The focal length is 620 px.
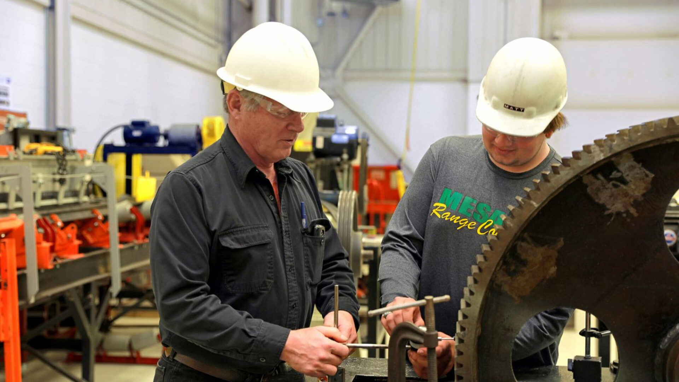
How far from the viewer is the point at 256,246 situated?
123 centimetres

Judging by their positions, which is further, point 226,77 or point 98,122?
point 98,122

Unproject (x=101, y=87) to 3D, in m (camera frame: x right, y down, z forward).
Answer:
(-2.25, -0.97, 5.86)

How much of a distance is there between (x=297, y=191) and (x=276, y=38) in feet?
1.16

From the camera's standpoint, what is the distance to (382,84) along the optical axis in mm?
9570

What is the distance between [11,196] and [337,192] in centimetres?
193

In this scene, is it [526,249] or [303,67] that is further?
[303,67]

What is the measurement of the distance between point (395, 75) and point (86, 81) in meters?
5.11

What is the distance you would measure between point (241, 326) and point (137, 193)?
10.3ft

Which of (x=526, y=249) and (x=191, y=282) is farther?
(x=191, y=282)

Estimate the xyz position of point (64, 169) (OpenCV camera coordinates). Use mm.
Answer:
(-1477, -117, 3330)

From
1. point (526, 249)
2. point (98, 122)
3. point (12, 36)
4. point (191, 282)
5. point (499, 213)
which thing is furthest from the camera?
point (98, 122)

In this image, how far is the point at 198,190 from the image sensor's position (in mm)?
1195

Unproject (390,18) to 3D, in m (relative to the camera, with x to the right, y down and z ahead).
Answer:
(0.78, -2.64, 9.47)

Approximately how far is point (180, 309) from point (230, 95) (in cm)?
46

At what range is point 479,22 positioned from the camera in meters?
9.02

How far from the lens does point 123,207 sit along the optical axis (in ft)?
13.1

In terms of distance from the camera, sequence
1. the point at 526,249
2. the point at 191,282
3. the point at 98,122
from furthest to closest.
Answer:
the point at 98,122
the point at 191,282
the point at 526,249

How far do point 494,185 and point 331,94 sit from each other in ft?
27.3

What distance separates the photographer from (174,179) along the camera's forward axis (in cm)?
119

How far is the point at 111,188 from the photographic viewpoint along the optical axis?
3.56 metres

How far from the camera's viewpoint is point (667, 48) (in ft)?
27.8

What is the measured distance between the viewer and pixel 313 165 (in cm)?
468
